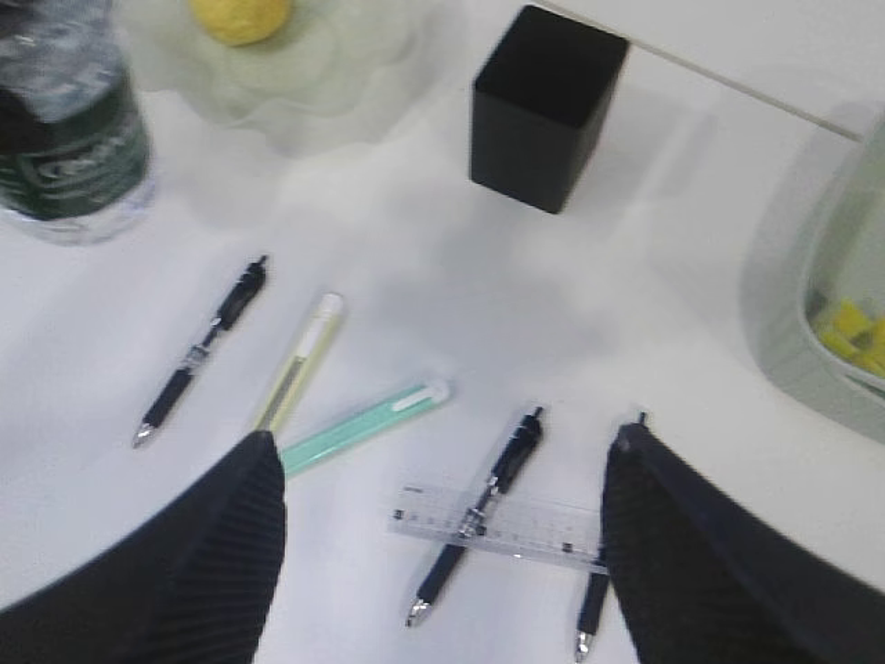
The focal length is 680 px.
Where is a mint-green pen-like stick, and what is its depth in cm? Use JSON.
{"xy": [422, 397], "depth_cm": 42.8}
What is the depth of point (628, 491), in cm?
10.5
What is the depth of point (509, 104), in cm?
40.6
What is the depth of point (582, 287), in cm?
46.7
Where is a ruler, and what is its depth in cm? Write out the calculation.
Pixel: (539, 531)
Opposite edges: (496, 552), (507, 495)
Size in pixels = √((507 - 496)² + (552 - 495)²) = 58 px
Real size ≈ 3.3 cm
Distance from the camera = focal length · real size / size in pixels = 680 · 3.3 / 58 = 38.7 cm
